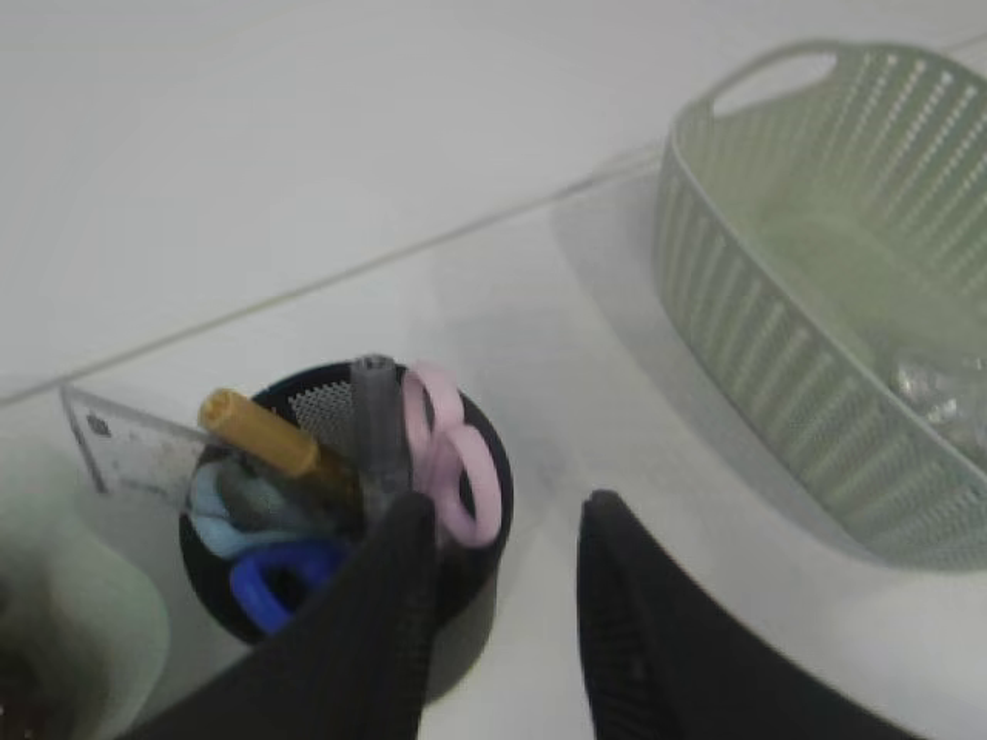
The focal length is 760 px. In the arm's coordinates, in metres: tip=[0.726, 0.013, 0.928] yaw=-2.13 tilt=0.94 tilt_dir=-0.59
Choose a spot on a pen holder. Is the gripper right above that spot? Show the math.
Pen holder: pixel (463, 592)
Spot straight below the gripper: (479, 704)
Gap right in the image ~ -0.007 m
Gap up in the image ~ 0.011 m
Image right, in the arm's axes = (cos(yaw), sin(yaw)) = (cos(-2.13), sin(-2.13)) = (-0.531, -0.848)
Image up, in the arm's axes = (-sin(yaw), cos(yaw)) = (0.848, -0.531)
Move = gap right * image right + gap up * image up = -0.007 * (-0.531, -0.848) + 0.011 * (0.848, -0.531) = (0.013, 0.000) m
Target = tip + move = (0.726, 0.013) + (0.013, 0.000) = (0.739, 0.013) m
Distance to move = sqrt(0.013**2 + 0.000**2) = 0.013 m
Lined up (within 0.02 m)? 0.013 < 0.02, so yes
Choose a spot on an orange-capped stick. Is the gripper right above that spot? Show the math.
Orange-capped stick: pixel (262, 441)
Spot straight below the gripper: (479, 704)
Gap right in the image ~ -0.059 m
Gap up in the image ~ 0.046 m
Image right, in the arm's axes = (cos(yaw), sin(yaw)) = (cos(-2.13), sin(-2.13)) = (-0.531, -0.848)
Image up, in the arm's axes = (-sin(yaw), cos(yaw)) = (0.848, -0.531)
Move = gap right * image right + gap up * image up = -0.059 * (-0.531, -0.848) + 0.046 * (0.848, -0.531) = (0.070, 0.026) m
Target = tip + move = (0.726, 0.013) + (0.070, 0.026) = (0.796, 0.039) m
Distance to move = sqrt(0.070**2 + 0.026**2) = 0.075 m
Lined up (within 0.02 m)? 0.075 >= 0.02, so no
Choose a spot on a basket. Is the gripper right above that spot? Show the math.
Basket: pixel (770, 309)
Spot straight below the gripper: (479, 704)
Gap right in the image ~ 0.095 m
Gap up in the image ~ 0.114 m
Image right, in the arm's axes = (cos(yaw), sin(yaw)) = (cos(-2.13), sin(-2.13)) = (-0.531, -0.848)
Image up, in the arm's axes = (-sin(yaw), cos(yaw)) = (0.848, -0.531)
Move = gap right * image right + gap up * image up = 0.095 * (-0.531, -0.848) + 0.114 * (0.848, -0.531) = (0.046, -0.141) m
Target = tip + move = (0.726, 0.013) + (0.046, -0.141) = (0.772, -0.128) m
Distance to move = sqrt(0.046**2 + (-0.141)**2) = 0.148 m
Lined up (within 0.02 m)? 0.148 >= 0.02, so no
